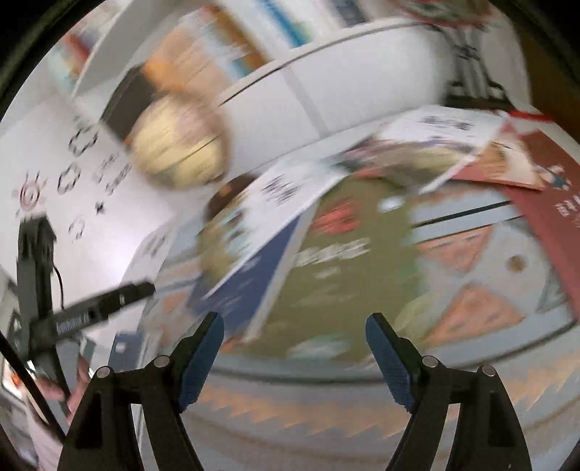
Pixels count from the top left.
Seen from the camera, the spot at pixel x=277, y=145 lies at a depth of 0.452 m.
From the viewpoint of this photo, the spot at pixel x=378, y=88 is 0.308 m away.
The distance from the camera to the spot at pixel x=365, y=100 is 0.336 m.
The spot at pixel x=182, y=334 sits 0.273 m from the camera.
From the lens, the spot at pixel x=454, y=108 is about 0.240 m away.
